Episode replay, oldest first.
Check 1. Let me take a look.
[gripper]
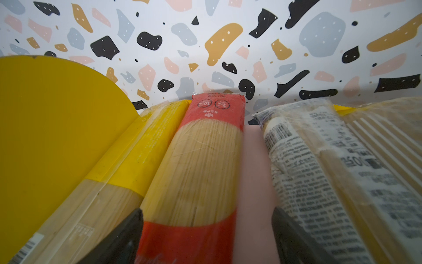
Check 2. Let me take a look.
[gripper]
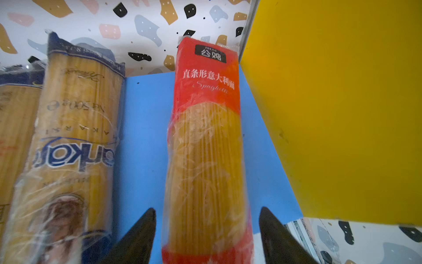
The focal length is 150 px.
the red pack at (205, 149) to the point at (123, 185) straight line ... 0.089 m
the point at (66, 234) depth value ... 0.101 m
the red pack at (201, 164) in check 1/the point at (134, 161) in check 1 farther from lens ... The point at (134, 161) in check 1
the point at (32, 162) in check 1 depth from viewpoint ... 0.127 m
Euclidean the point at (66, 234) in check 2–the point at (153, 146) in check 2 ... 0.087 m
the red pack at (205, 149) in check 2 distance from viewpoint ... 0.131 m
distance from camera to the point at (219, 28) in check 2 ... 0.308 m
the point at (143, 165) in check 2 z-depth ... 0.154 m
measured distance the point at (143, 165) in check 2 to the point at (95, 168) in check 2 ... 0.041 m
